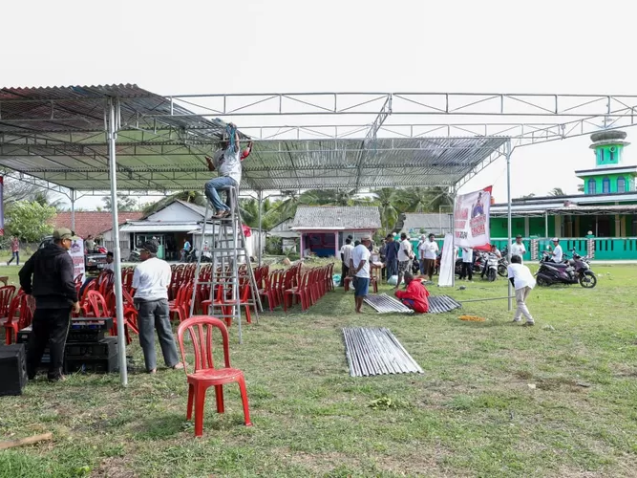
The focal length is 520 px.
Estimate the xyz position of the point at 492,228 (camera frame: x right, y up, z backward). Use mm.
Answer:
(9917, 627, -29354)

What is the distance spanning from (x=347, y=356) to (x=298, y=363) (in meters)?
0.67

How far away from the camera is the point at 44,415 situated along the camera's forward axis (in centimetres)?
443

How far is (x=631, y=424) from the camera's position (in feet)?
13.1

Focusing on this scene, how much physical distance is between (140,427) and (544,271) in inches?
508

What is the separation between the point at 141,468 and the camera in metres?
3.41

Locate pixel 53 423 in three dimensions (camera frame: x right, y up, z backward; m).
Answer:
(-2.14, -1.50, -4.25)

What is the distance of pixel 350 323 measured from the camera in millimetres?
8880

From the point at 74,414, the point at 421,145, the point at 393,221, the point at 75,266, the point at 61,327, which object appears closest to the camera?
the point at 74,414

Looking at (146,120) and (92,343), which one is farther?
(146,120)

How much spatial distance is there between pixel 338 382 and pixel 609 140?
113 feet

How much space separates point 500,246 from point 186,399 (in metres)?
23.4

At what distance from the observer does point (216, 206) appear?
8.08 m

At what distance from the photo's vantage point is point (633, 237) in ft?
84.2

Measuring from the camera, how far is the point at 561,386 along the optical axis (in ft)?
16.5

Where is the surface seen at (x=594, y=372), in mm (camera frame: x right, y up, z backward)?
(2951, -1424, -5475)

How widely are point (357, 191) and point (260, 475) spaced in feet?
66.6

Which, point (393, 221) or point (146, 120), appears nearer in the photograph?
point (146, 120)

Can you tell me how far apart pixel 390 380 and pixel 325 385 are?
69 cm

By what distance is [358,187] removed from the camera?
67.1 feet

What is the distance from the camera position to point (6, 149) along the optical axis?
13.2 metres

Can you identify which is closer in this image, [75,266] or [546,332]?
[546,332]

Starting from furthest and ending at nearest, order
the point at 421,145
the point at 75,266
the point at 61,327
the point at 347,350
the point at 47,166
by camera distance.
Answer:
the point at 47,166
the point at 421,145
the point at 75,266
the point at 347,350
the point at 61,327
